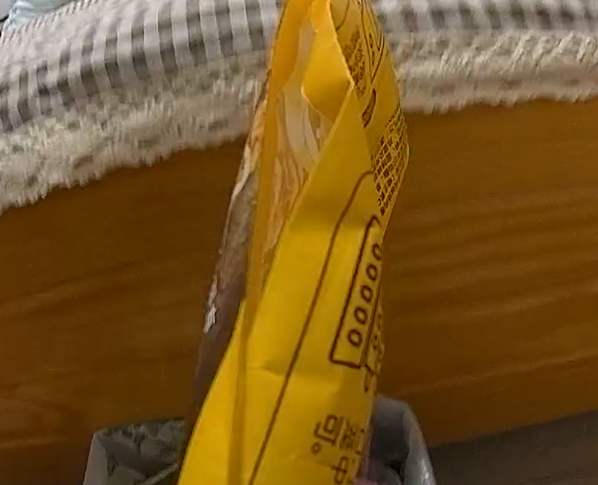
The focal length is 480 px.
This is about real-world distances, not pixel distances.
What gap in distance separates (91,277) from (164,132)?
141mm

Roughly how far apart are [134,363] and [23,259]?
141 mm

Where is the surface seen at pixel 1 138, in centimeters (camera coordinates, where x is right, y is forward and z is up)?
(-22.1, 30.8, 9.0)

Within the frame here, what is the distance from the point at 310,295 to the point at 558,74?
1.169 ft

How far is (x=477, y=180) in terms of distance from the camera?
0.337m

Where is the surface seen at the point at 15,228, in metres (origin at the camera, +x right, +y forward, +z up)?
(-0.230, 0.343, 0.022)

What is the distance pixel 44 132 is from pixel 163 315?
0.185m

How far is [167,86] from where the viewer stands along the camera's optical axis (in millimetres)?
307

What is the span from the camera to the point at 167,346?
1.336 feet

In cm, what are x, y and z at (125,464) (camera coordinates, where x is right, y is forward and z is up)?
(-13.4, 32.0, -16.6)

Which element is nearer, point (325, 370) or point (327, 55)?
point (325, 370)

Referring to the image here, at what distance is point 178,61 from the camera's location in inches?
11.69

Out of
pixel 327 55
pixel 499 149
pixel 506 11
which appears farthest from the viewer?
pixel 499 149

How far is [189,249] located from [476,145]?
0.234 m

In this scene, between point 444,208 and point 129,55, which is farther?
point 444,208

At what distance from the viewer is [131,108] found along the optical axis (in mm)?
312

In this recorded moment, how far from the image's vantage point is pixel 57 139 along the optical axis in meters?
0.314

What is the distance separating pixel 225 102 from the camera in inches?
12.48

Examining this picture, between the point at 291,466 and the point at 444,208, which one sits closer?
the point at 291,466

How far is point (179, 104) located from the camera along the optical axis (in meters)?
0.313

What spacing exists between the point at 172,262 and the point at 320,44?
32.3cm

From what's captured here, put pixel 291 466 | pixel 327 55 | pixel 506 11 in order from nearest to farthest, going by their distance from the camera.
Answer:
pixel 291 466 → pixel 327 55 → pixel 506 11

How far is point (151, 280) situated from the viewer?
0.383 metres
